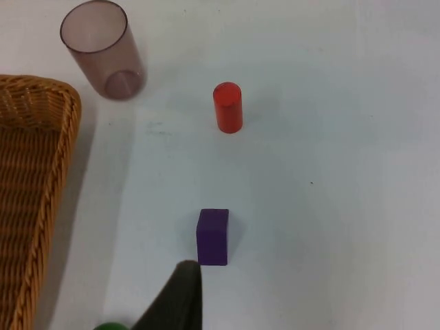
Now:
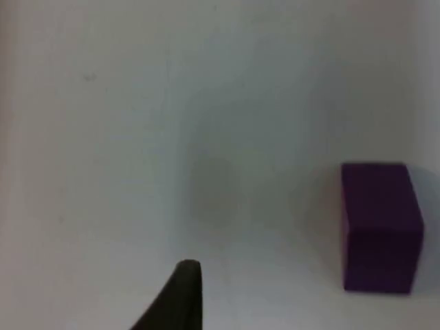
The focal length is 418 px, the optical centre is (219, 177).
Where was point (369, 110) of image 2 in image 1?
[218, 188]
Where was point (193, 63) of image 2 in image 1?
[138, 165]
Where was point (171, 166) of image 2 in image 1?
[124, 213]
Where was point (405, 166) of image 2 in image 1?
[228, 210]
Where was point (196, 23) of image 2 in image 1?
[141, 147]
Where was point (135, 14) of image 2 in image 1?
[112, 142]
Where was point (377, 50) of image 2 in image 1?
[222, 163]
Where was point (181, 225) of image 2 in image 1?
[126, 240]
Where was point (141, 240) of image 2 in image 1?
[105, 248]
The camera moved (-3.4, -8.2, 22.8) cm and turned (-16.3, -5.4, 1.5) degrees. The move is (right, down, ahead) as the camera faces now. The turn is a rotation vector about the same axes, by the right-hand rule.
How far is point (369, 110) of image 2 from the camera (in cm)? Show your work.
Same point in image 1: (218, 188)
Lens distortion: small
With the camera's turn undone = (218, 188) rotated by (16.3, 5.4, -1.5) degrees = (257, 66)
Disparity in x = 257 - 369 = -112 px
Pixels from centre = 257 - 219 = 38 px
Depth = (focal length * move right - pixels from centre * move ahead) / disparity = (418 * (-3.4) - 38 * 22.8) / (-112) = (-1421.2 - 866.4) / (-112) = -2287.6 / (-112) = 20.4 cm
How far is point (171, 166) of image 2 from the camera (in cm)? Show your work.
Same point in image 1: (124, 213)
Lens distortion: small
With the camera's turn undone = (124, 213) rotated by (16.3, 5.4, -1.5) degrees = (163, 95)
Disparity in y = 95 - 166 = -71 px
Pixels from centre = 95 - 177 = -82 px
Depth = (focal length * move down - pixels from centre * move ahead) / disparity = (418 * (-8.2) - (-82) * 22.8) / (-71) = (-3427.6 - (-1869.6)) / (-71) = -1558 / (-71) = 21.9 cm
